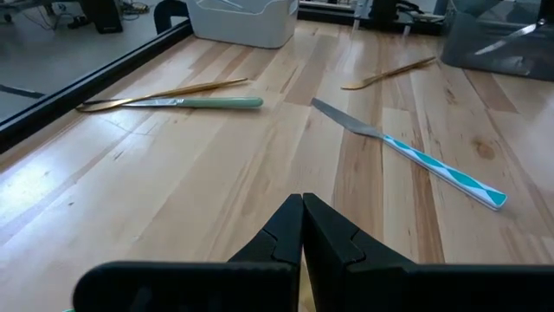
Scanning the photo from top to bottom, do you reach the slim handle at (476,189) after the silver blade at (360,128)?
Yes.
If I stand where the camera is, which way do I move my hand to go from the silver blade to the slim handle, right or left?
Right.
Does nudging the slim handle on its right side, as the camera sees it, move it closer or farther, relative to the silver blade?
Closer.
